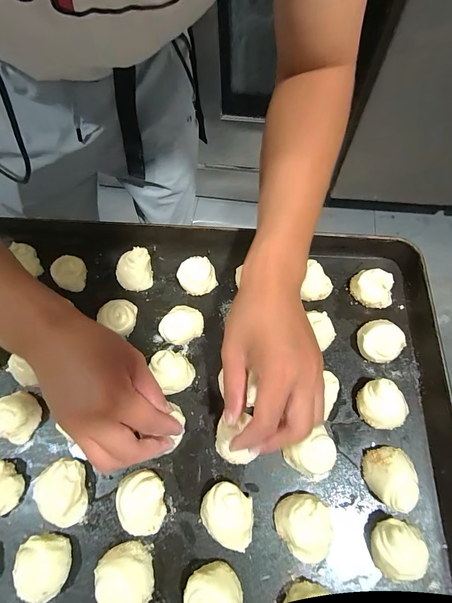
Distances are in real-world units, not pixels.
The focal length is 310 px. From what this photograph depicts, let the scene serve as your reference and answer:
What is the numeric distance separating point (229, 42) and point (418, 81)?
24.85 inches

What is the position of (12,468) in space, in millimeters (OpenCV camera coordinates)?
(-202, 158, 294)

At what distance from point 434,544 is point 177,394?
0.26 meters

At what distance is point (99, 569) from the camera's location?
249 millimetres

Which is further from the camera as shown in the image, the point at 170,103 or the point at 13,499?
the point at 170,103

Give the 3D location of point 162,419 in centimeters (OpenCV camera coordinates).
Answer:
(-5.3, 9.9, 26.1)

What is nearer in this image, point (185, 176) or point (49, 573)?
point (49, 573)

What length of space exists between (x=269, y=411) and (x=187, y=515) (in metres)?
0.14

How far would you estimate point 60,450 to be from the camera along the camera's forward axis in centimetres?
30.9

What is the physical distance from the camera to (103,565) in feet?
0.82

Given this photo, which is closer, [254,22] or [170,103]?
[170,103]

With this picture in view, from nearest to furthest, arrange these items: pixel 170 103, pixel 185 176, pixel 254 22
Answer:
pixel 170 103
pixel 185 176
pixel 254 22

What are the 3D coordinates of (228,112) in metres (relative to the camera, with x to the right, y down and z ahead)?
(0.010, -0.661, 1.088)

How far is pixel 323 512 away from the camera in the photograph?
25.5cm

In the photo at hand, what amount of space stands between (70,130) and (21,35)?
0.813 ft

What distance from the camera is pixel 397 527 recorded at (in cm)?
24.6

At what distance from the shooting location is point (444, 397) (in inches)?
11.34

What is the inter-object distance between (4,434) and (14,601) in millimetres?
134

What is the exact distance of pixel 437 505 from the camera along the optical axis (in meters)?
0.27

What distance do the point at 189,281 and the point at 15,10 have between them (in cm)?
25.6

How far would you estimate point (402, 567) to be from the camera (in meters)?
0.24

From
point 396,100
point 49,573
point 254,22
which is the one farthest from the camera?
point 396,100

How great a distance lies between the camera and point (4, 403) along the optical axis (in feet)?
1.00
